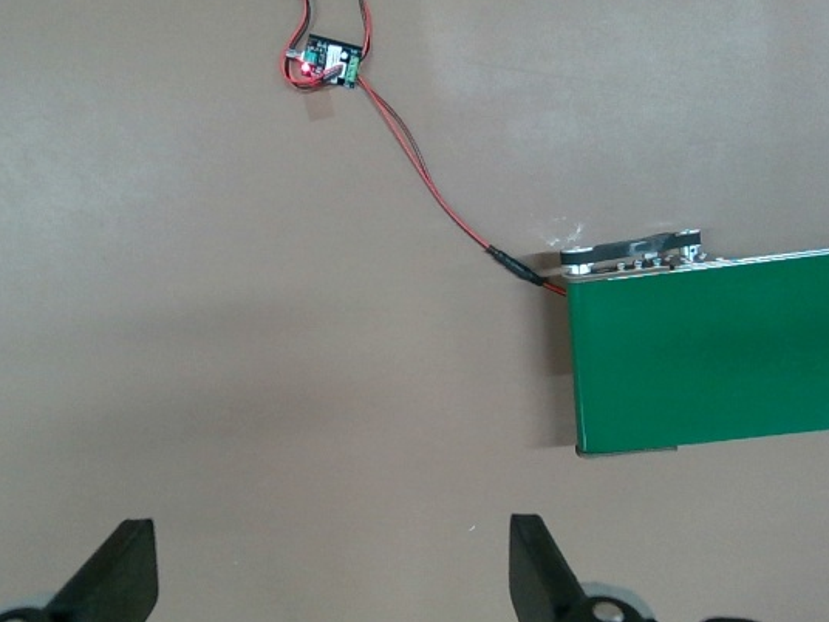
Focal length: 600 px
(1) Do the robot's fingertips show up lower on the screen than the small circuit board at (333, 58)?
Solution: yes
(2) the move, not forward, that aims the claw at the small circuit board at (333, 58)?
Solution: left by 0.026 m, up by 0.243 m
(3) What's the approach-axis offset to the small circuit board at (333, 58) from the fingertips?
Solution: approx. 0.375 m
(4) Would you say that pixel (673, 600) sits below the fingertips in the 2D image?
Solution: yes
